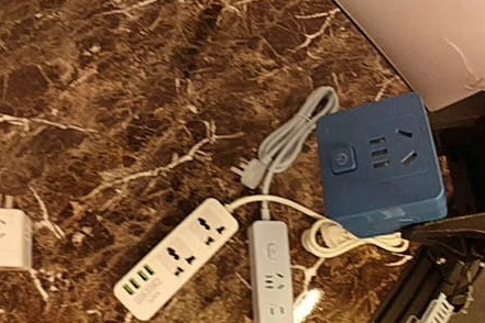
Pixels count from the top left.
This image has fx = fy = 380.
Suppose the white power strip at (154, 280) doesn't move. Would the dark blue socket cube at (378, 162) have to travel farther from the camera or closer to the camera to reach it?

farther

As the frame is displayed, does the dark blue socket cube at (378, 162) sit down or up from the white power strip?

up

Is the 10cm opening of the gripper too small for the white power strip? Write 1 for yes and 0 for no.

0

one word, left or right: which side of the white power strip is the dark blue socket cube at (378, 162) on in the picture?

right

